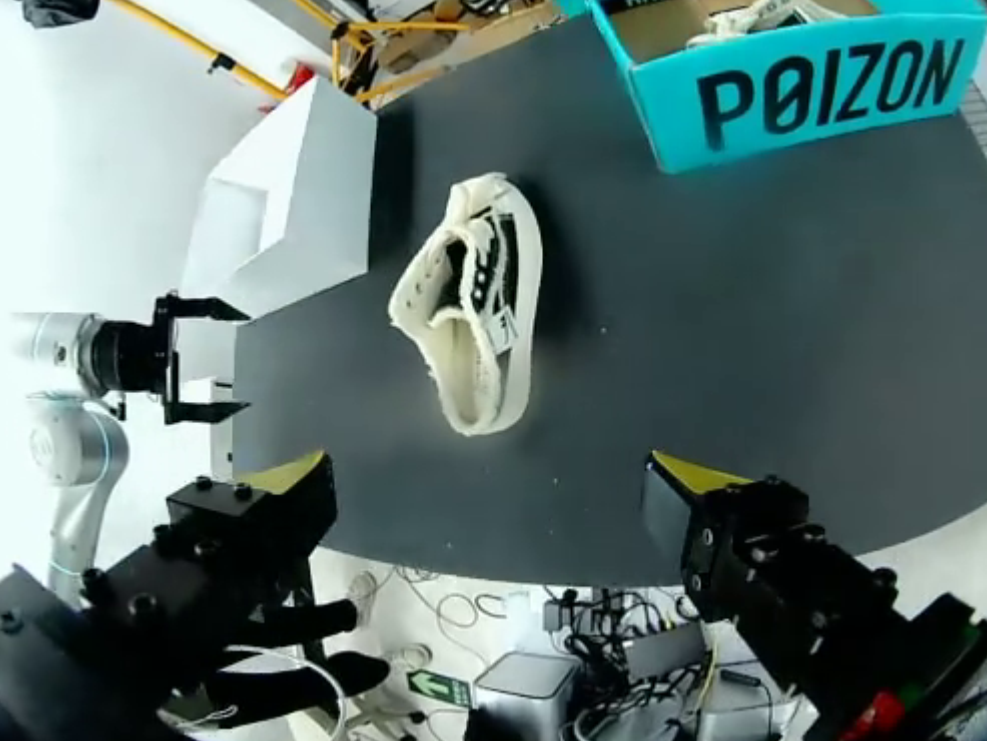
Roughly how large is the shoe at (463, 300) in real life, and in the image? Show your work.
Actual span ≈ 24.2 cm
Edge pixels: (451, 425), (476, 178)
Span in the image = √((476 − 451)² + (425 − 178)²) = 248 px
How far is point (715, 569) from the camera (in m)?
0.067
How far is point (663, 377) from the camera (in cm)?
34.0
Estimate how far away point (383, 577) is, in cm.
131.5
